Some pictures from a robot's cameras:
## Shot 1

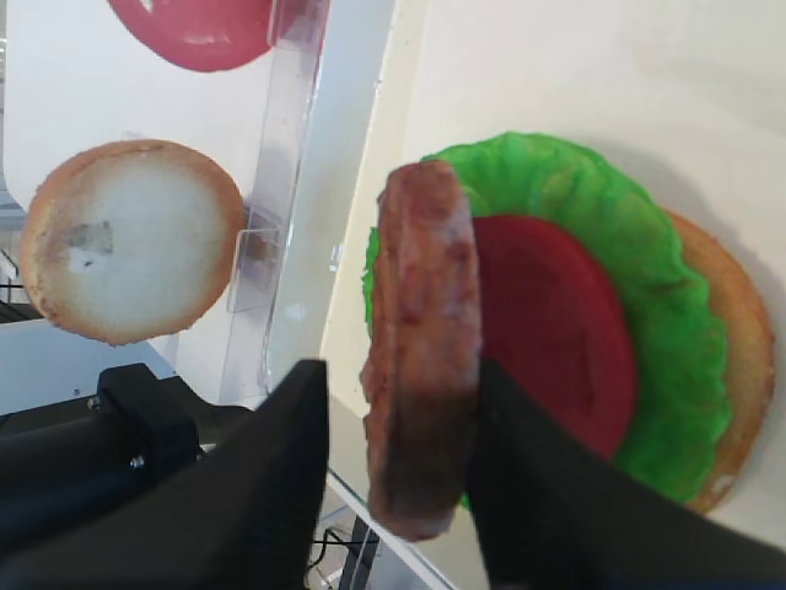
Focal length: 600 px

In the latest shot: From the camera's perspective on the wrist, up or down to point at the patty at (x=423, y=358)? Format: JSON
{"result": "up"}
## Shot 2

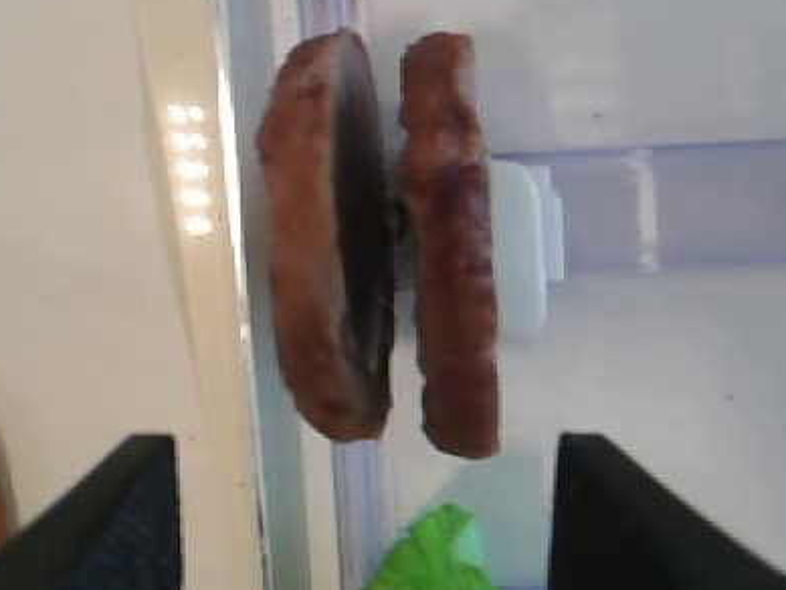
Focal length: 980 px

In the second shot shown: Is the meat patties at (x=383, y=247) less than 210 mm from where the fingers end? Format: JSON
{"result": true}
